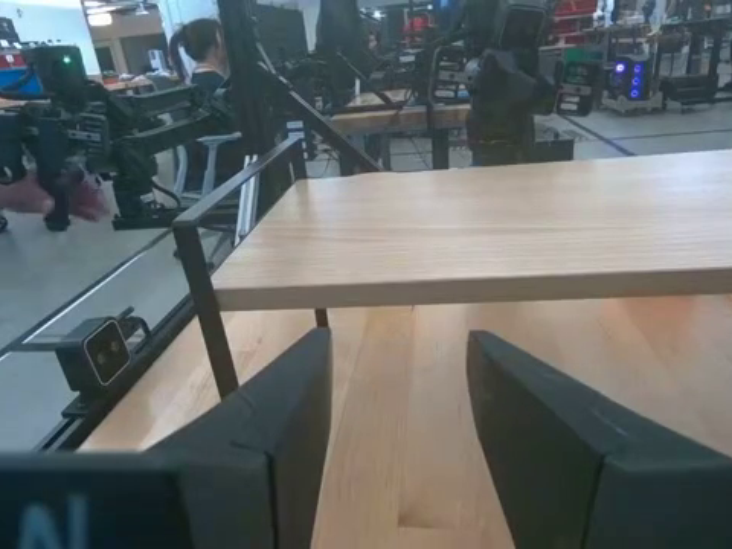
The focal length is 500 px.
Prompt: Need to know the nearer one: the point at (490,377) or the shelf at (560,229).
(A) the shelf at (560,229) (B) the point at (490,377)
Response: (B)

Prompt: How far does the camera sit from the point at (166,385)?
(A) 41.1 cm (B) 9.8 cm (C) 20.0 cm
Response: (A)

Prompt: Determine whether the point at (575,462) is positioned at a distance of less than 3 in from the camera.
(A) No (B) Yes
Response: (B)

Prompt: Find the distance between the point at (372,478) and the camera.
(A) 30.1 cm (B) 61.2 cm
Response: (A)

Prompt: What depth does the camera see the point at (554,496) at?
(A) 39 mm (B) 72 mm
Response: (B)

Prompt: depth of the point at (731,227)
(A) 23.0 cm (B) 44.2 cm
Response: (A)

